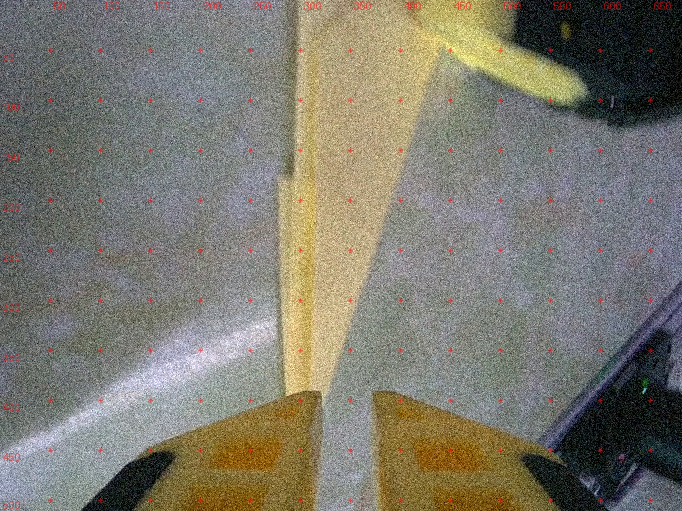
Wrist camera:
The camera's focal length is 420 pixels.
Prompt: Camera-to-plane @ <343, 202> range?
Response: 14.2 centimeters

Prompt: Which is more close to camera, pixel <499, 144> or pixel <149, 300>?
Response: pixel <149, 300>

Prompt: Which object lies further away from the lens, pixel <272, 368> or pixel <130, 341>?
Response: pixel <272, 368>

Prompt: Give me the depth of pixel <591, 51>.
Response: 11.7 centimeters

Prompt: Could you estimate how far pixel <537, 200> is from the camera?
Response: 22.1 centimeters

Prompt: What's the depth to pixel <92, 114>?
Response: 9.4 centimeters

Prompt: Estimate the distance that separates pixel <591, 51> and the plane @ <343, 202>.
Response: 8.4 centimeters

